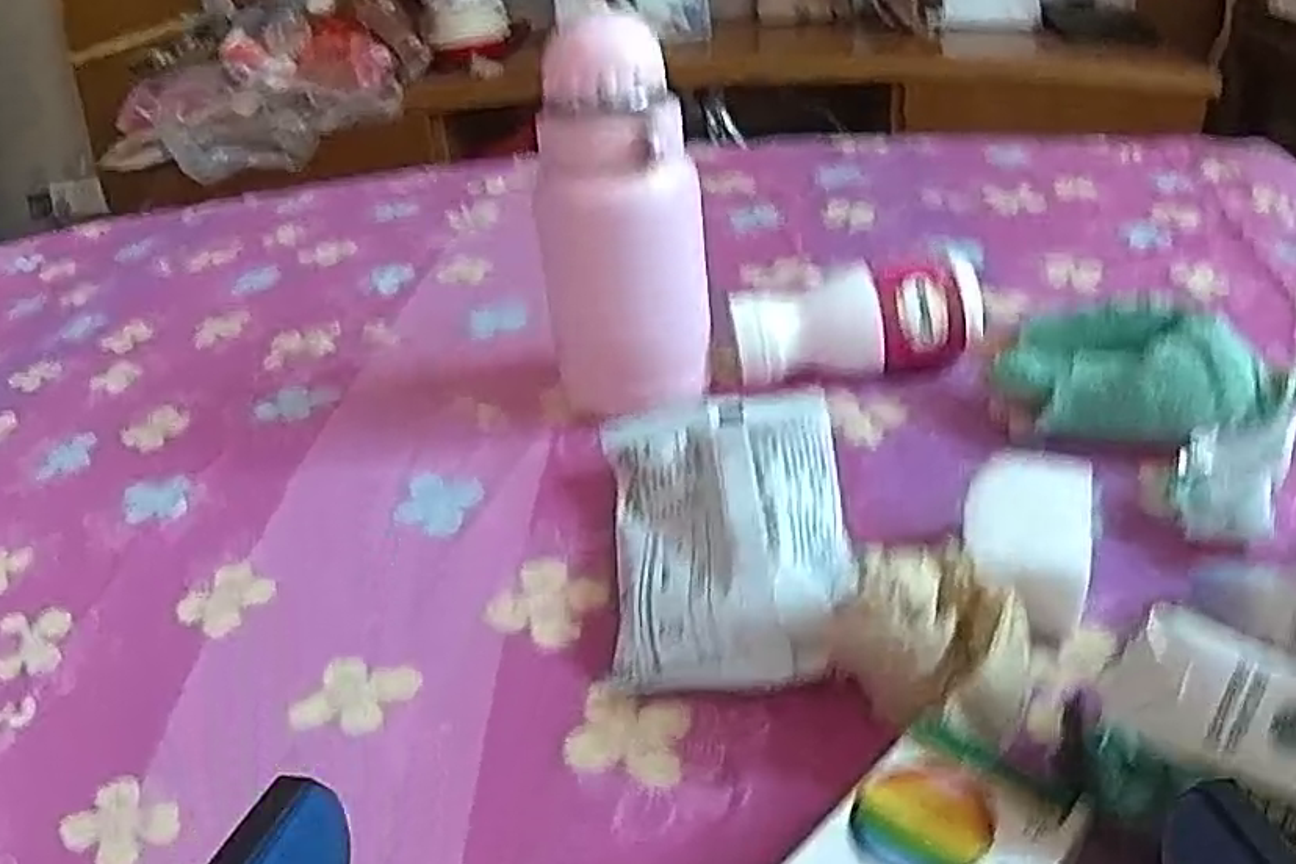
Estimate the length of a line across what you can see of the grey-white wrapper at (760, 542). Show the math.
Real span ≈ 7.7 cm
Edges: (615, 548), (848, 539)
Span in the image = √((848 - 615)² + (548 - 539)²) = 233 px
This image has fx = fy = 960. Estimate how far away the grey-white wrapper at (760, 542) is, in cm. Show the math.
Distance from the camera = focal length · real span / span in the image = 960 · 7.7 / 233 = 31.7 cm
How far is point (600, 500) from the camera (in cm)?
36.2
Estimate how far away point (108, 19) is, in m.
1.374
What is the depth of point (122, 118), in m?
1.198
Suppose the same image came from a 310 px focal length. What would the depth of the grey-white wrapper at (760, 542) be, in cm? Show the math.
Distance from the camera = focal length · real span / span in the image = 310 · 7.7 / 233 = 10.2 cm
